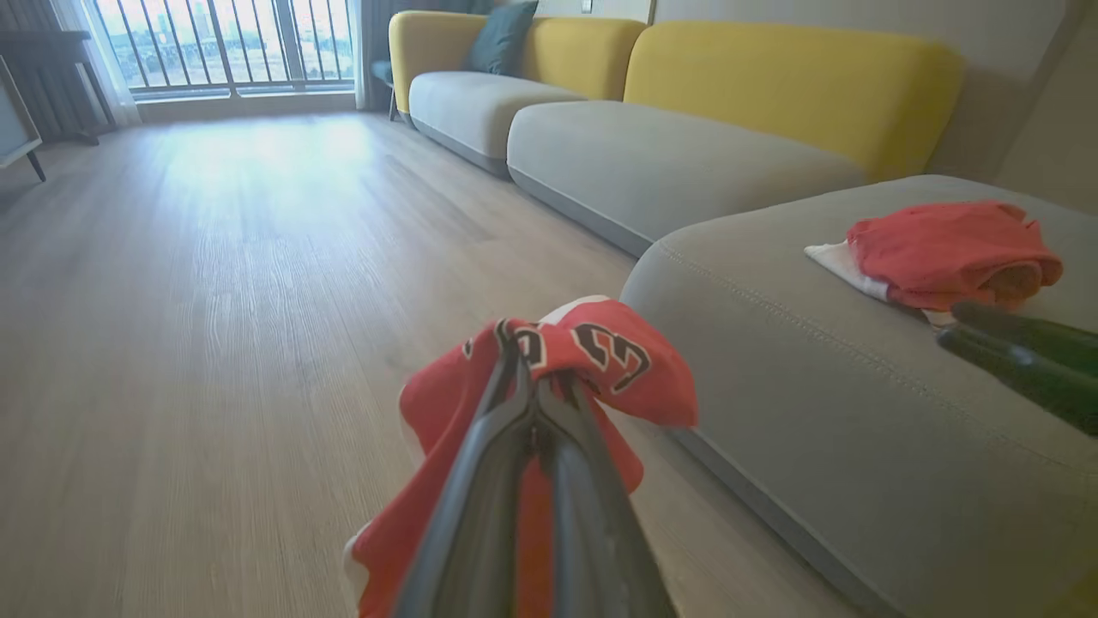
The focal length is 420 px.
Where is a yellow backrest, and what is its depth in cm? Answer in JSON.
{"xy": [847, 91], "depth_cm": 116.3}
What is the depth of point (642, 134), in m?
1.238
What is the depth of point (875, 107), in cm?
111.4
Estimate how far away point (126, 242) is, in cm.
126.7
